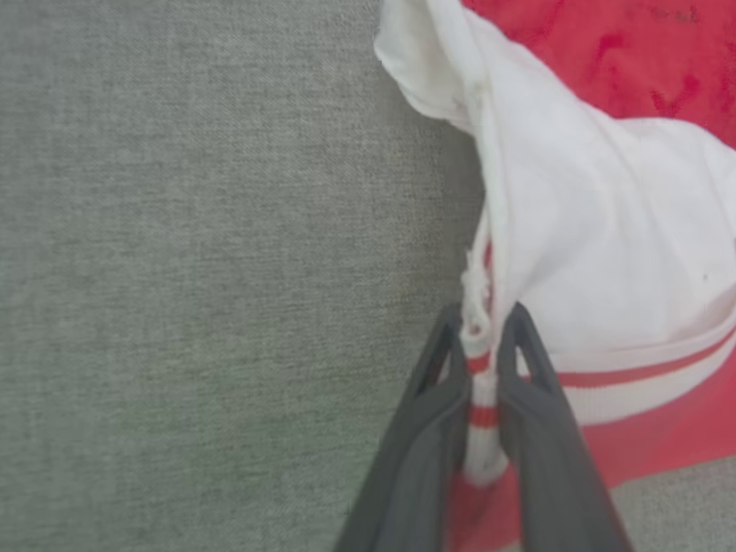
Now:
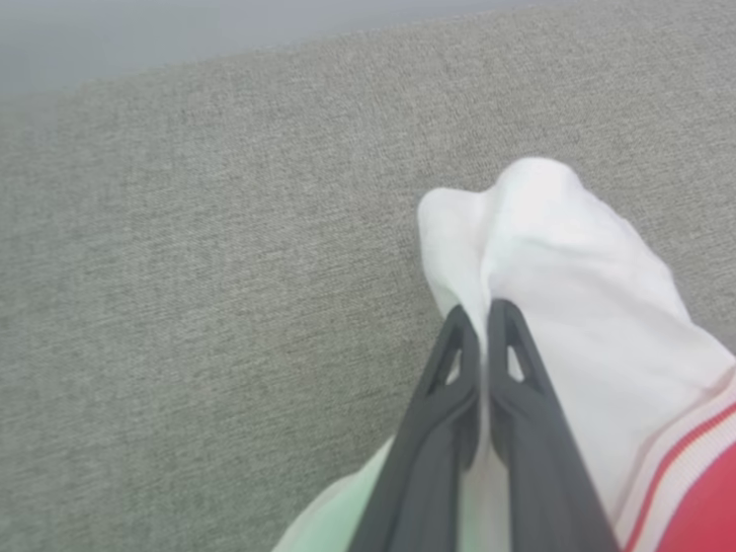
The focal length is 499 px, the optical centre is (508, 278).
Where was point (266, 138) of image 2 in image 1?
out of view
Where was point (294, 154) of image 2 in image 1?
out of view
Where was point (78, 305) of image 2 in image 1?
out of view
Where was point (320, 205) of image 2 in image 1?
out of view
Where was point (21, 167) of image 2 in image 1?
out of view
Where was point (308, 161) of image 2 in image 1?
out of view
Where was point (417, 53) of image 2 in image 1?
out of view
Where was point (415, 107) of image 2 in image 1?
out of view
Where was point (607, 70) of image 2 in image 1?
out of view
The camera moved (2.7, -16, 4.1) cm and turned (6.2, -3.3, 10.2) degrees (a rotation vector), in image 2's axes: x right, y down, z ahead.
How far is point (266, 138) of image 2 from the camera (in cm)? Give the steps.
In image 1: out of view, so can't triangulate
Estimated depth ≈ 19.3 cm
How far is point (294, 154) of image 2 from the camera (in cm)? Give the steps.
In image 1: out of view, so can't triangulate
Estimated depth ≈ 19.1 cm
